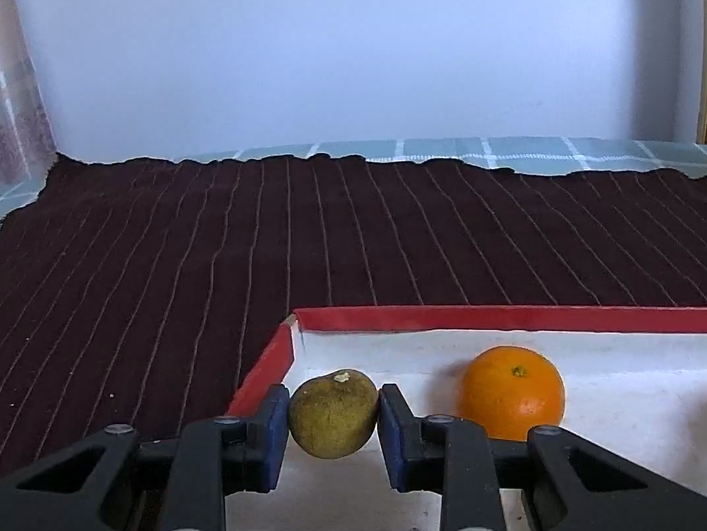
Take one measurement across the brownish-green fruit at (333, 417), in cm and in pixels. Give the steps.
True span ~ 2.6 cm
Edge pixels: (333, 372), (333, 459)
Apparent span = 459 - 372 = 87 px
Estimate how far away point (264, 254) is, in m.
0.32
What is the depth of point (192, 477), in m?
0.08
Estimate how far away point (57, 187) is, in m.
0.52
